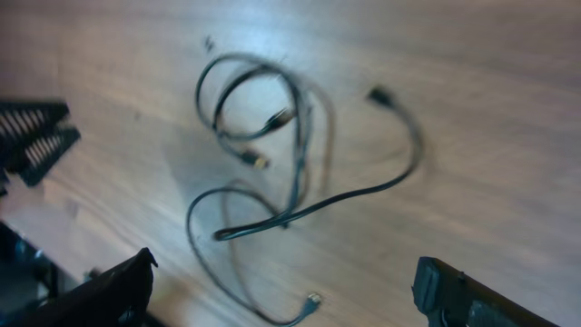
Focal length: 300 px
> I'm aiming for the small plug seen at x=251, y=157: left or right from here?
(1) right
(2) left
2
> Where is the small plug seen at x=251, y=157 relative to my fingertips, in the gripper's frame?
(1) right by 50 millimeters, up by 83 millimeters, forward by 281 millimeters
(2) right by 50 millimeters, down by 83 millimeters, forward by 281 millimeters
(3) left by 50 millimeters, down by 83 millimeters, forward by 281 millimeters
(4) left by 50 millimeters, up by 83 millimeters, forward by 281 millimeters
3
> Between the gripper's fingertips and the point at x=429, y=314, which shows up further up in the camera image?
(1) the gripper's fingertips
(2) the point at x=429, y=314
1
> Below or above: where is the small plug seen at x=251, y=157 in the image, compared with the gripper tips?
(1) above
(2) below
1
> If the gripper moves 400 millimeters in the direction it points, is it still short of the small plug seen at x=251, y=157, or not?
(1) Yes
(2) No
2
